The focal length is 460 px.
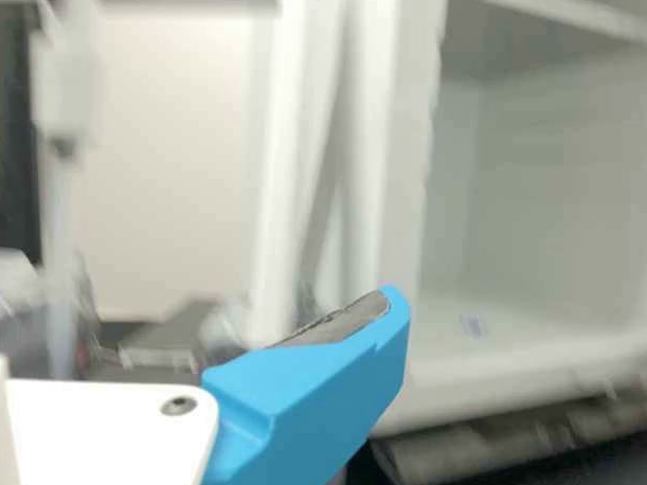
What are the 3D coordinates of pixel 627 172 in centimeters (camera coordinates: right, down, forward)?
(28.7, -6.7, 43.7)

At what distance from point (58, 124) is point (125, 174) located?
897mm

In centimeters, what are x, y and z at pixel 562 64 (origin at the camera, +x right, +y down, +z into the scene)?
(24.7, -18.5, 47.6)

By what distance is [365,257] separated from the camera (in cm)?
30.5

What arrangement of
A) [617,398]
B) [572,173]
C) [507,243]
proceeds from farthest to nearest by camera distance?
[507,243] > [572,173] > [617,398]

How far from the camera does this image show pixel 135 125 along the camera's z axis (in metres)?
1.118

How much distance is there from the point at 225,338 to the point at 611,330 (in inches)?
14.62

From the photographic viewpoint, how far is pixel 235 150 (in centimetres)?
109.3

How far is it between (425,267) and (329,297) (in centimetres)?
28.8

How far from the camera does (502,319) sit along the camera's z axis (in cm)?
50.4

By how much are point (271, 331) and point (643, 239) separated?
0.360 m

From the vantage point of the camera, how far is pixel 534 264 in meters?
0.527

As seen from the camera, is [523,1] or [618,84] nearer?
[523,1]

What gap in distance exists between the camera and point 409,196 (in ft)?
0.972

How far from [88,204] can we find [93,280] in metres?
0.186

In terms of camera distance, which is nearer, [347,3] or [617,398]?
[347,3]

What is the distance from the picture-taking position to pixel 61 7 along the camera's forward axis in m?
0.306

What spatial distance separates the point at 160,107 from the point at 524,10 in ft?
3.152

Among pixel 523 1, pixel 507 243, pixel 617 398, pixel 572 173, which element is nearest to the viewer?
pixel 523 1

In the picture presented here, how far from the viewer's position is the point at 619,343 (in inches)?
16.90

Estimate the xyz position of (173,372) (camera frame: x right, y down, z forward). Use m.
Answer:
(-0.170, 0.147, 0.530)

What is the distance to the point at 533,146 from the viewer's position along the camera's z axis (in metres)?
0.532

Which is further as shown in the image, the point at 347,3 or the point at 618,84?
the point at 618,84
